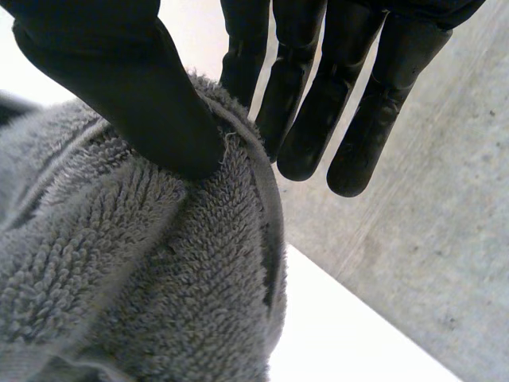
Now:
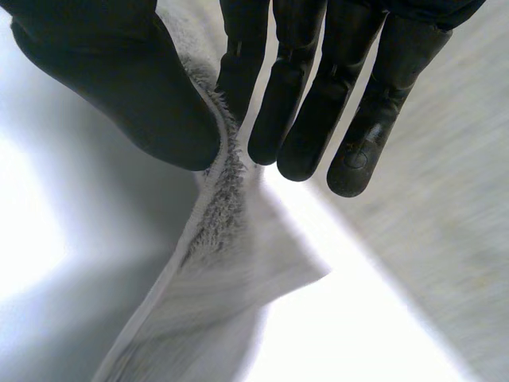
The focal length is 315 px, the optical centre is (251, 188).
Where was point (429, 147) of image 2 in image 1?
[491, 243]
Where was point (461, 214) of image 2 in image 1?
out of view
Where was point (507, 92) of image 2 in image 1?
out of view
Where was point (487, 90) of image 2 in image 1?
out of view
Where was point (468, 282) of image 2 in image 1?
out of view
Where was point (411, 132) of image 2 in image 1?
[465, 230]
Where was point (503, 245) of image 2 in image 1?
out of view
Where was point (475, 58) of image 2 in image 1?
[505, 145]
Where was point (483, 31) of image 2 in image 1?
[503, 118]
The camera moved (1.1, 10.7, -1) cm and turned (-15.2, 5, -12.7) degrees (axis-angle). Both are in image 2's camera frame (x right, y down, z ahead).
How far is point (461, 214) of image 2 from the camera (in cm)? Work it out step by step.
Match in image 1: out of view, so can't triangulate
Depth ≈ 56.6 cm
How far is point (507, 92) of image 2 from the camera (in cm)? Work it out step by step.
Match in image 1: out of view, so can't triangulate
Depth ≈ 52.8 cm
